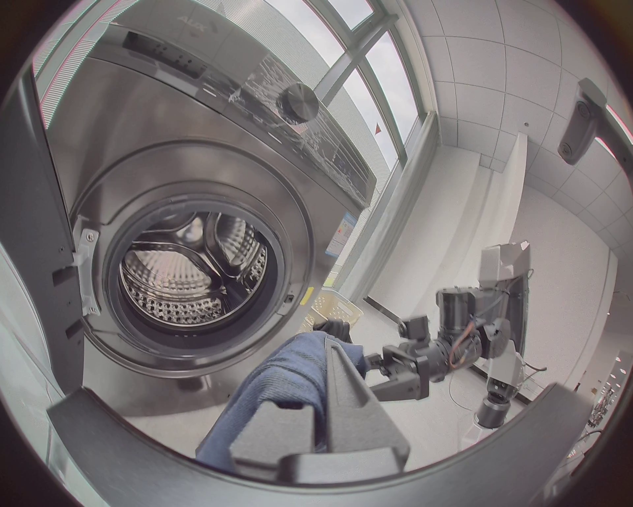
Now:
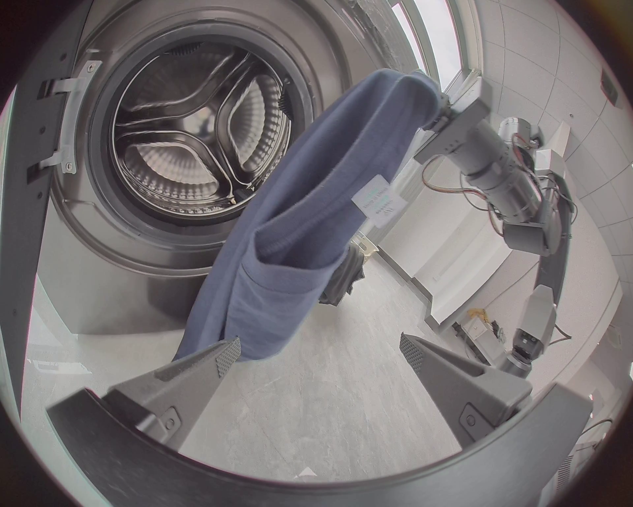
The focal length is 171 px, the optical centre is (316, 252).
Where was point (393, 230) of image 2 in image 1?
[380, 278]
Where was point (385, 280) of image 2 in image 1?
[379, 331]
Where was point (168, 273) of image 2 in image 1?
[184, 374]
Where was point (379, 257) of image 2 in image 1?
[371, 307]
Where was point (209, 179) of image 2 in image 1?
[203, 276]
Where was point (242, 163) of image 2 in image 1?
[230, 260]
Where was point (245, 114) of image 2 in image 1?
[228, 220]
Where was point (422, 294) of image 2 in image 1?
hidden
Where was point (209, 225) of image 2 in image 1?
[209, 334]
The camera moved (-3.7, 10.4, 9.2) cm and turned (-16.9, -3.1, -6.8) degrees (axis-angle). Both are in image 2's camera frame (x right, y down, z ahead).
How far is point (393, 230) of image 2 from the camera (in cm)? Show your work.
In image 1: (380, 278)
Lens distortion: small
With the camera's turn undone = (380, 278) rotated by (16.9, 3.1, 6.8) degrees = (390, 235)
Disparity in y = 235 - 230 = 5 px, too small to triangulate
Depth: about 225.2 cm
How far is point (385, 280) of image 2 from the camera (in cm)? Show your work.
In image 1: (379, 331)
Lens distortion: too large to triangulate
Depth: about 172.2 cm
